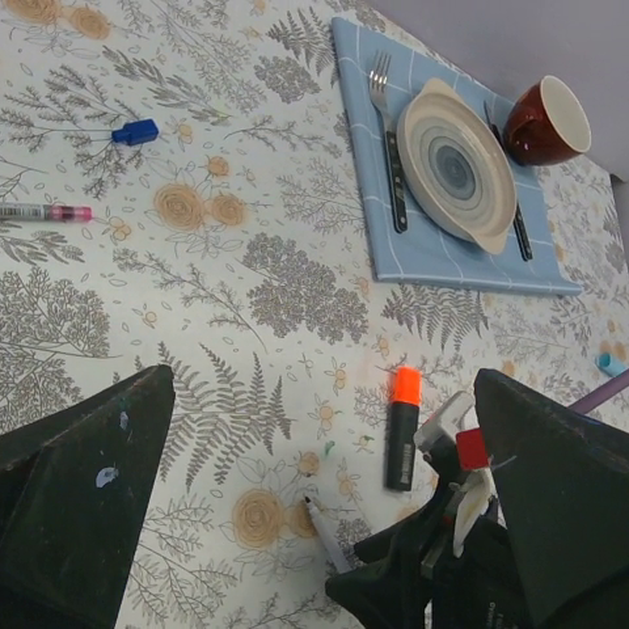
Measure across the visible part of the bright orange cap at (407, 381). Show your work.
Real size: about 3.1 cm
Edges: (406, 401), (409, 368)
Apparent size = sqrt((409 - 406)^2 + (401 - 368)^2) = 33 px
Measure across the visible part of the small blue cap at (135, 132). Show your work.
Real size: about 3.2 cm
Edges: (113, 138), (156, 128)
Apparent size = sqrt((156 - 113)^2 + (138 - 128)^2) = 44 px
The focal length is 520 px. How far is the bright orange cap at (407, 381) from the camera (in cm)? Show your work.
Depth = focal length * real size / apparent size = 520 * 3.1 / 33 = 48.8 cm
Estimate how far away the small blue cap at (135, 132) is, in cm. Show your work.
Depth = focal length * real size / apparent size = 520 * 3.2 / 44 = 37.8 cm
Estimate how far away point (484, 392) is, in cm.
14.4
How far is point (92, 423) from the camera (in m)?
0.101
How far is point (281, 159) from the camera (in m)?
0.467
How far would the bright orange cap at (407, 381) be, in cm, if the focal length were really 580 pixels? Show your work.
Depth = focal length * real size / apparent size = 580 * 3.1 / 33 = 54.5 cm
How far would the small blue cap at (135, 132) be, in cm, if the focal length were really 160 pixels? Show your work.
Depth = focal length * real size / apparent size = 160 * 3.2 / 44 = 11.6 cm
